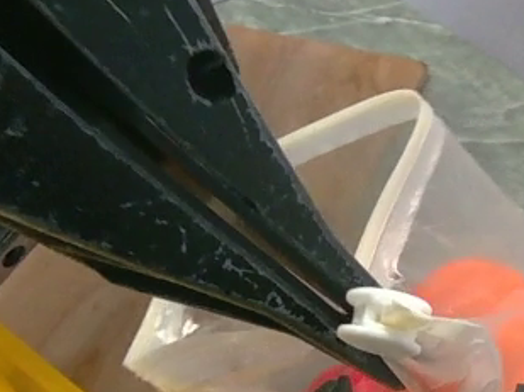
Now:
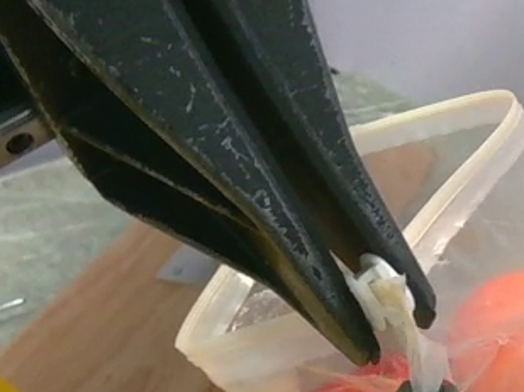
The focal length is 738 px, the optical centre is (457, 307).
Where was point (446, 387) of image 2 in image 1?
moved
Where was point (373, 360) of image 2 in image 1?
moved
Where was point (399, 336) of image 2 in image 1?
moved
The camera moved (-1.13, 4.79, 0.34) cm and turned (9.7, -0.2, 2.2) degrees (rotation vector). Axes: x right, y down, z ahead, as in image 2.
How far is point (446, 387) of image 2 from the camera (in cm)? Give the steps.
Same point in image 1: it moved, so can't triangulate
Depth by eye ~ 14.2 cm
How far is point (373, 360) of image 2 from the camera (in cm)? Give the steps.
Same point in image 1: it moved, so can't triangulate
Depth by eye ~ 16.2 cm
